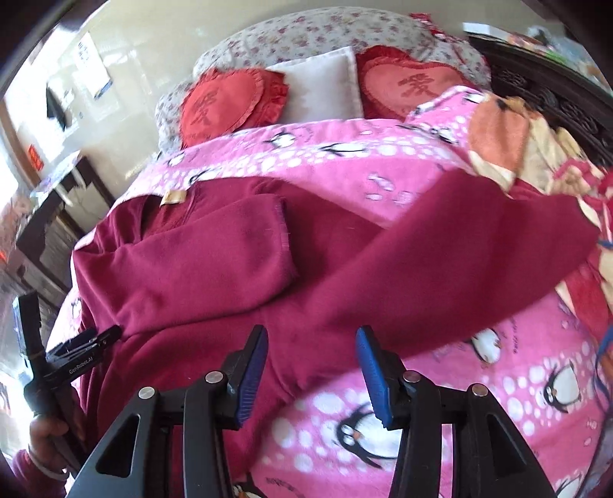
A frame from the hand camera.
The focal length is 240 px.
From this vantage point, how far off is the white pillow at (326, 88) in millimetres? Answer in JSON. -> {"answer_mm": 513}
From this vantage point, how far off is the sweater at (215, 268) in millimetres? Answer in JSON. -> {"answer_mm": 195}
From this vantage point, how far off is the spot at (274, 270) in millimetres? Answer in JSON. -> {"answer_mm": 169}
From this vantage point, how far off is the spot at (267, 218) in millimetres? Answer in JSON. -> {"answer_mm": 179}
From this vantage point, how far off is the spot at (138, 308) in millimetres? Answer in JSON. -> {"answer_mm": 203}
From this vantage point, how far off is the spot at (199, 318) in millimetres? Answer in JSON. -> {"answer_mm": 187}
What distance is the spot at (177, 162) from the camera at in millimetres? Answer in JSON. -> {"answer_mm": 318}
